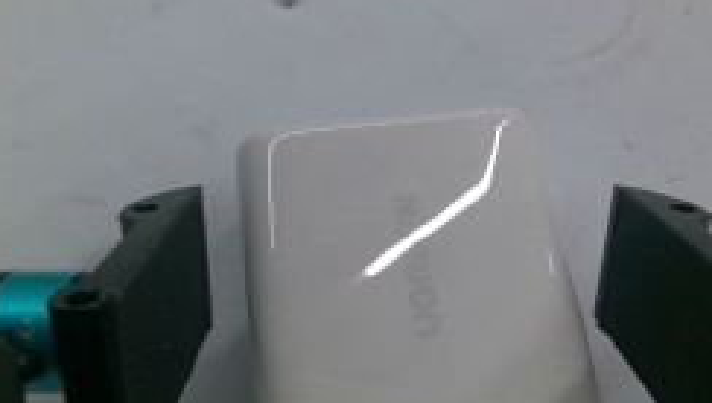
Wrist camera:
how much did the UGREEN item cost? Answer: can't tell from the photo
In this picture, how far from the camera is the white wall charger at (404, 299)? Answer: 7.9 cm.
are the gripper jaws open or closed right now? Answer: open
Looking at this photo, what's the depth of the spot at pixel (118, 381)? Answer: 6.6 cm.
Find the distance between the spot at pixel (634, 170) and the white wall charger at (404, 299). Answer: 7.1 cm.
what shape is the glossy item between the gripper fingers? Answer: rectangular with rounded corners
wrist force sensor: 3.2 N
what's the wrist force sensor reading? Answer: The wrist force sensor reads 3.2 N.
